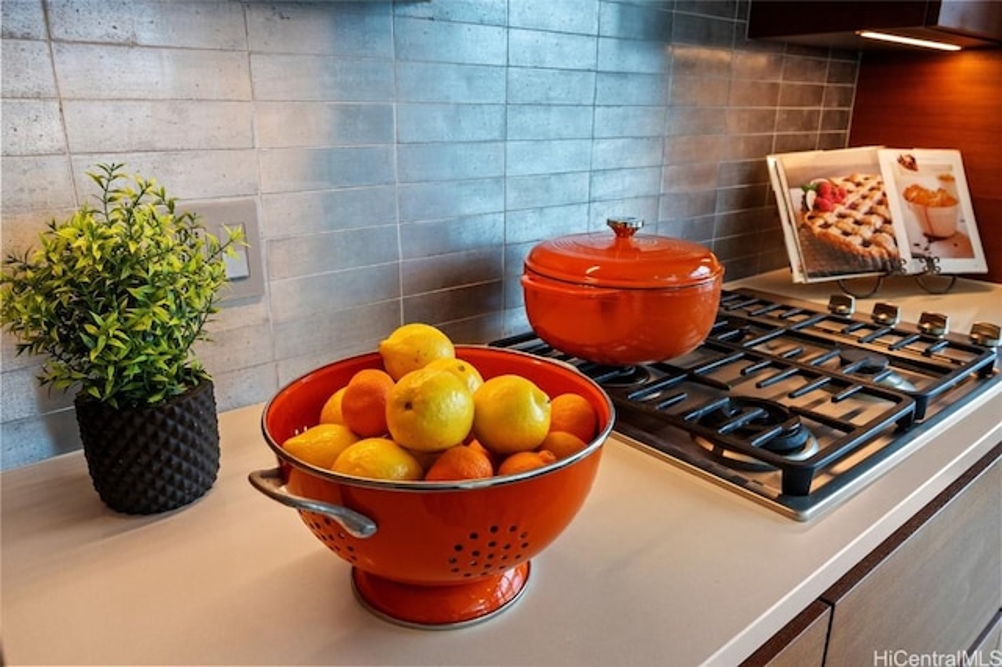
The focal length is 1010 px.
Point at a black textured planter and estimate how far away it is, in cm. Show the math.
Pixel: (152, 451)
Endpoints: (86, 459), (218, 442)
Apparent size = sqrt((218 - 86)^2 + (459 - 442)^2) = 133 px
Actual size: about 12.5 cm
Distance from the camera = focal length * actual size / apparent size = 1010 * 12.5 / 133 = 94.9 cm
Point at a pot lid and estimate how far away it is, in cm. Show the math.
Pixel: (623, 259)
Endpoints: (528, 255), (722, 266)
Apparent size = sqrt((722 - 528)^2 + (266 - 255)^2) = 194 px
Actual size: about 22.9 cm
Distance from the camera = focal length * actual size / apparent size = 1010 * 22.9 / 194 = 119.2 cm
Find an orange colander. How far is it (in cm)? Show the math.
Pixel: (434, 519)
Endpoints: (252, 484), (578, 509)
Apparent size = sqrt((578 - 252)^2 + (509 - 484)^2) = 327 px
Actual size: about 25.6 cm
Distance from the camera = focal length * actual size / apparent size = 1010 * 25.6 / 327 = 79.1 cm
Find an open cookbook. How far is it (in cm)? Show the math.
Pixel: (875, 213)
Endpoints: (777, 202), (976, 224)
Apparent size = sqrt((976 - 777)^2 + (224 - 202)^2) = 200 px
Actual size: about 33.0 cm
Distance from the camera = focal length * actual size / apparent size = 1010 * 33.0 / 200 = 166.7 cm
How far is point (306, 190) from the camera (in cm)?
116.3
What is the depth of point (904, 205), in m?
1.69
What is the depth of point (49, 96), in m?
0.97
